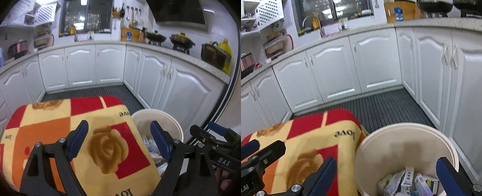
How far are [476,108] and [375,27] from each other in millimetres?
1150

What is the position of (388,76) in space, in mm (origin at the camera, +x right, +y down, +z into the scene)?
(287, -235, 1515)

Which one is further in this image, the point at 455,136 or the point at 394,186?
the point at 455,136

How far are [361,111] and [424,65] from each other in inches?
29.23

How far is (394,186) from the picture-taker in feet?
1.259

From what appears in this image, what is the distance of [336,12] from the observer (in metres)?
1.742

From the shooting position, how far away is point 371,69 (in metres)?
1.464

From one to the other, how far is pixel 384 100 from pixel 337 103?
535mm

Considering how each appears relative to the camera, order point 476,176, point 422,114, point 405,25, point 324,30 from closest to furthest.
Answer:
point 476,176
point 405,25
point 422,114
point 324,30

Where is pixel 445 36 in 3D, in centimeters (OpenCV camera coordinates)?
(36.5, -30.5, 51.9)

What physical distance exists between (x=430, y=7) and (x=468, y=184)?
1212 mm

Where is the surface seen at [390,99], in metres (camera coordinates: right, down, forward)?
(0.299, 0.011, 1.425)

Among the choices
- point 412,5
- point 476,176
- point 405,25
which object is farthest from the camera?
point 412,5

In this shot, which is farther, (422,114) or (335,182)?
(422,114)

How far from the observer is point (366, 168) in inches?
14.15

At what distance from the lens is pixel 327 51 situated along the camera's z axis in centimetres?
134.7

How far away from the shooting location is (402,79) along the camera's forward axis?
1504 millimetres

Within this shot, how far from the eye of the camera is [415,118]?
3.498 feet

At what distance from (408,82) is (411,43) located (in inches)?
17.42

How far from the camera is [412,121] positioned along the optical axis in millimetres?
1055

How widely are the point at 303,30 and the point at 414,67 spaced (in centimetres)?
159.7

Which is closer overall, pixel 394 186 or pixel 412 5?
pixel 394 186

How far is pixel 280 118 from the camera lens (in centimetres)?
133.7
